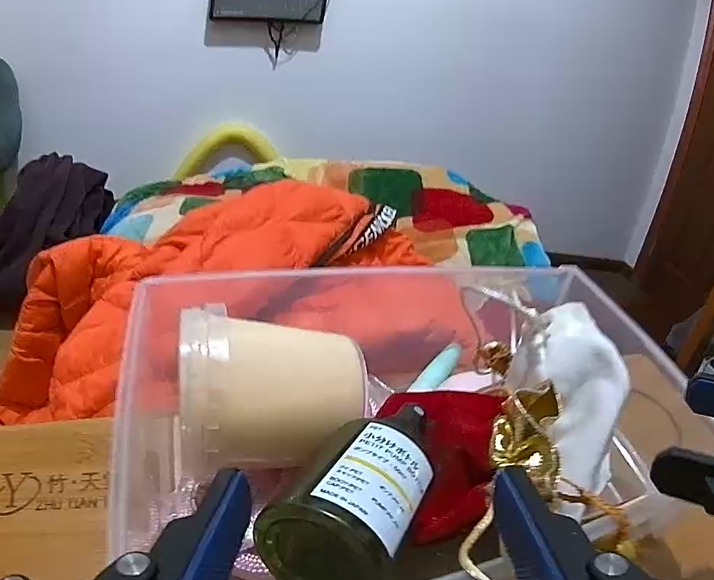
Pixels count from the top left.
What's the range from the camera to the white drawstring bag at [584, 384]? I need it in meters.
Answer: 0.160 m.
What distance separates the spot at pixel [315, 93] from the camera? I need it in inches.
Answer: 62.5 in.
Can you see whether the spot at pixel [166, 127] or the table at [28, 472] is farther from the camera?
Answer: The spot at pixel [166, 127].
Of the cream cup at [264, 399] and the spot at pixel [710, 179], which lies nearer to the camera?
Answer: The cream cup at [264, 399].
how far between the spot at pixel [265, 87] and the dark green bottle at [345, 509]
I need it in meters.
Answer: 1.679 m.
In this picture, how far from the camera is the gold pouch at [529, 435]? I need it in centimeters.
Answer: 14.2 cm.
